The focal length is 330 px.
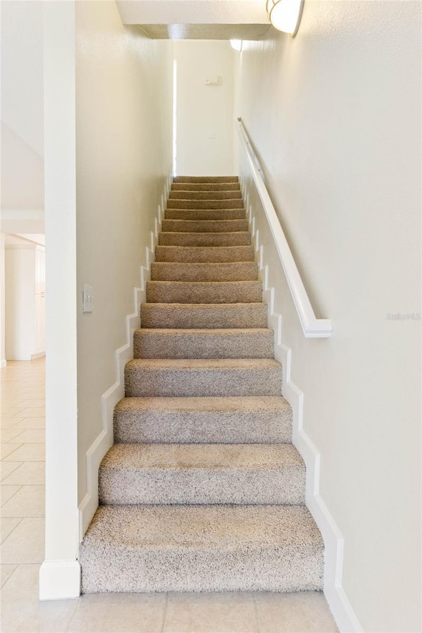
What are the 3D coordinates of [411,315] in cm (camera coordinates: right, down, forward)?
(46, 0, 75)

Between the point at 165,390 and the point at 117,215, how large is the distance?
3.28 ft

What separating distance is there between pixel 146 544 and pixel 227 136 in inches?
231

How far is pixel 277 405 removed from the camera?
168 centimetres

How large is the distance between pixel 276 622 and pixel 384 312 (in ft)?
3.60

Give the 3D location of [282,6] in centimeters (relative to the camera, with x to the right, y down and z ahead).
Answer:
(34, -149, 156)

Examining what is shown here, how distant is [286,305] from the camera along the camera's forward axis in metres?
1.89

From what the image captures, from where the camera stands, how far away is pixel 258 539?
1229 mm

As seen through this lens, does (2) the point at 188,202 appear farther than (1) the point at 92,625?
Yes

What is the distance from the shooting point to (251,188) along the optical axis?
329cm

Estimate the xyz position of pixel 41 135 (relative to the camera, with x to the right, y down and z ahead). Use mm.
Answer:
(-1317, -1409, 2531)

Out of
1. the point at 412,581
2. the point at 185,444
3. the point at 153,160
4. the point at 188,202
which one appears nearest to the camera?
the point at 412,581

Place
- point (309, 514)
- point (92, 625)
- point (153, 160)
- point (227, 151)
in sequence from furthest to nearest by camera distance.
point (227, 151)
point (153, 160)
point (309, 514)
point (92, 625)

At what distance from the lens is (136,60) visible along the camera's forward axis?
7.00 ft

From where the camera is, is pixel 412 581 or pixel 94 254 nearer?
pixel 412 581

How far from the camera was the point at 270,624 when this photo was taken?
1090 mm

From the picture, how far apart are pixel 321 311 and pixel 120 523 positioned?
1157 mm

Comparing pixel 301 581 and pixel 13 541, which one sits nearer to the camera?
pixel 301 581

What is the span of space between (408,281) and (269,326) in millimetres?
1505

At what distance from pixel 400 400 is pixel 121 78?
2.04 metres

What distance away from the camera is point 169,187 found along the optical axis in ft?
13.4

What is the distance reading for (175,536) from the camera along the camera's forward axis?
1237 millimetres

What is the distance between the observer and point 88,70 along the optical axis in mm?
1274
